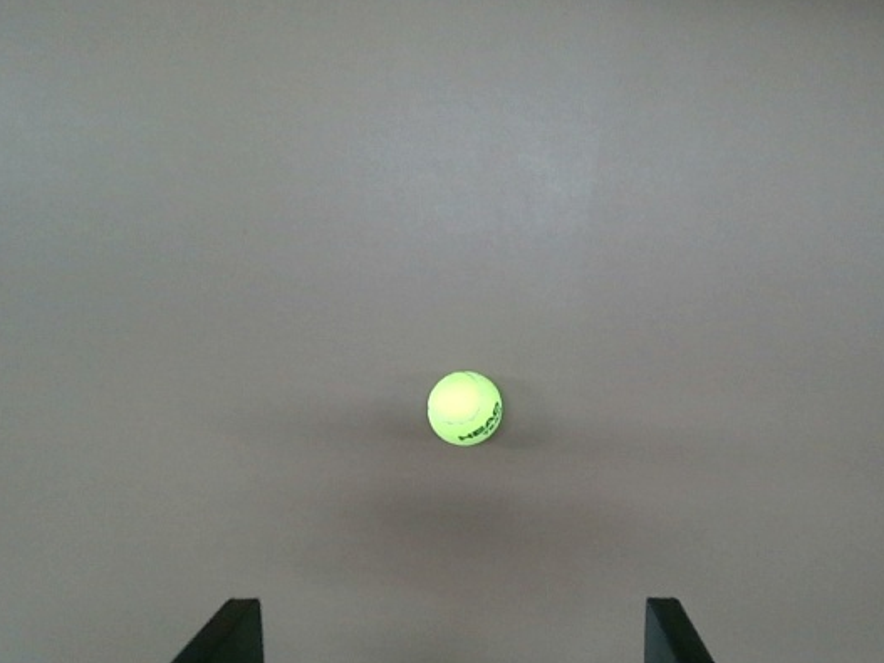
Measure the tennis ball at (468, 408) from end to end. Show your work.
Real size ~ 6.6 cm
Opposite edges: (426, 408), (502, 408)
Size in the image = 502 - 426 = 76 px
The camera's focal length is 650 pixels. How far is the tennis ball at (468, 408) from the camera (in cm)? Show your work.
Distance = focal length * real size / size in the image = 650 * 6.6 / 76 = 56.4 cm
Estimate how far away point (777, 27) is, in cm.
55.6
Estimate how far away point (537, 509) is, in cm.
62.5
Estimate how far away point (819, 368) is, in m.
0.595
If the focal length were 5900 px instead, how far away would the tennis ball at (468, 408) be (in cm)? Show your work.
Distance = focal length * real size / size in the image = 5900 * 6.6 / 76 = 512.4 cm
